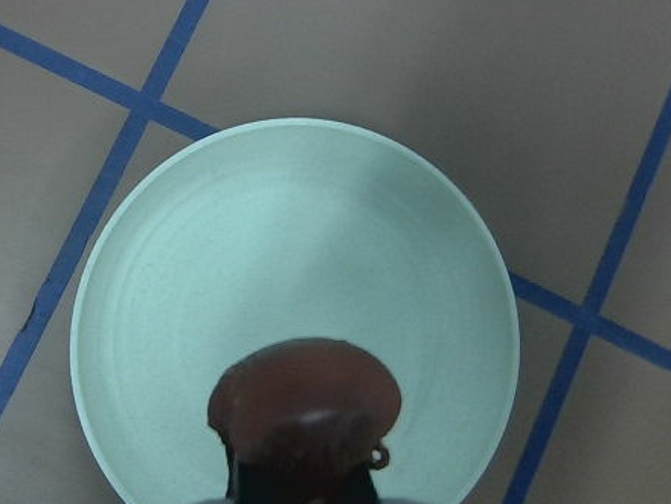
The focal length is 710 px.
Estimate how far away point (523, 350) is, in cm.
34.4
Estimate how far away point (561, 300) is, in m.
0.347
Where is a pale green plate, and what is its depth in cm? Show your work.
Pixel: (282, 229)
Edge pixels: (72, 338), (514, 303)
Size in the image = √((514 - 72)² + (338 - 303)²) = 443 px
Actual size ≈ 19.6 cm
Distance = focal length × actual size / size in the image = 710 × 19.6 / 443 = 31.4 cm
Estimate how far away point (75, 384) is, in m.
0.295
